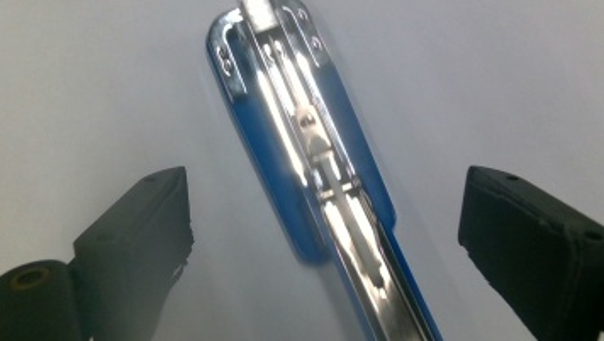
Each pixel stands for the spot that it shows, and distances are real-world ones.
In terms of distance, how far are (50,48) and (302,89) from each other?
146 millimetres

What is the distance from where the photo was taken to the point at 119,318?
0.221 ft

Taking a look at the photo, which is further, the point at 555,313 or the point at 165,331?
the point at 165,331

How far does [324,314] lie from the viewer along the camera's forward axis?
164 mm

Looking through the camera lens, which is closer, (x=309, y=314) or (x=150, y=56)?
(x=309, y=314)

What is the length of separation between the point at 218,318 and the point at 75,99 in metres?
0.13

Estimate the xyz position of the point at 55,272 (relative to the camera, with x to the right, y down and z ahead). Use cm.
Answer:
(-4.3, 1.8, 6.3)

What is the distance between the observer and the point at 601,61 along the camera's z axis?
0.20m

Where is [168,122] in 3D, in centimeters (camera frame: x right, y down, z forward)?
(-6.8, -2.4, 18.5)

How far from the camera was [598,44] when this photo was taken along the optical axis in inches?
7.88

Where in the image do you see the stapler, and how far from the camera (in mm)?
(306,146), 152 mm

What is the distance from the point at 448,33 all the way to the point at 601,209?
0.12 meters

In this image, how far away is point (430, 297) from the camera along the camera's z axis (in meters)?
0.17

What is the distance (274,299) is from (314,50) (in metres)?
0.12

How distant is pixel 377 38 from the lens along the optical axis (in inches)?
7.84

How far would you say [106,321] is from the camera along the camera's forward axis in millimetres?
68

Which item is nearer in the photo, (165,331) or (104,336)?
(104,336)

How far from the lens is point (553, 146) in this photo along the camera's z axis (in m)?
0.19
